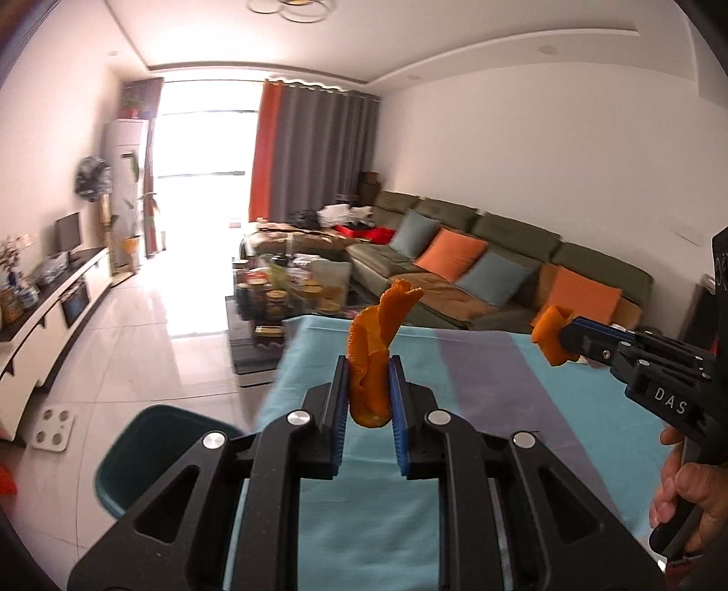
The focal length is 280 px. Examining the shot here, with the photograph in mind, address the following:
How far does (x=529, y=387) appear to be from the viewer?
0.369 meters

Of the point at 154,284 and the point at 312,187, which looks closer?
the point at 154,284

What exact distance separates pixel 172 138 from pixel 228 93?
970mm

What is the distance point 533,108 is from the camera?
1.589 meters

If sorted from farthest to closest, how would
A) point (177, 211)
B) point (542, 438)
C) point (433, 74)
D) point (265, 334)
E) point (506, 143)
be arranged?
1. point (177, 211)
2. point (433, 74)
3. point (506, 143)
4. point (265, 334)
5. point (542, 438)

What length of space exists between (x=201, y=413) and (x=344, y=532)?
1.184m

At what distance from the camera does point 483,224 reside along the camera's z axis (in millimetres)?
1992

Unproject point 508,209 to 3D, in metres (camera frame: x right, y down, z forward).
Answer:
(1.149, -0.685, 1.988)

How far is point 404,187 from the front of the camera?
10.299ft

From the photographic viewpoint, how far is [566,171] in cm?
148.5

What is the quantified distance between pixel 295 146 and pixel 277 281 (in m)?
2.793

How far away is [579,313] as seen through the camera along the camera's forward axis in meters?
1.157

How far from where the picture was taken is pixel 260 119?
2.818 meters

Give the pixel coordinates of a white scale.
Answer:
(53,428)

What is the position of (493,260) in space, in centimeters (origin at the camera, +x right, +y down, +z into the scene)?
(83.9, -22.2, 171.2)

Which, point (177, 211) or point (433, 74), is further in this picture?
point (177, 211)

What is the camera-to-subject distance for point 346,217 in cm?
298.9

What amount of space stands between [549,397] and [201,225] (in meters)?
4.247
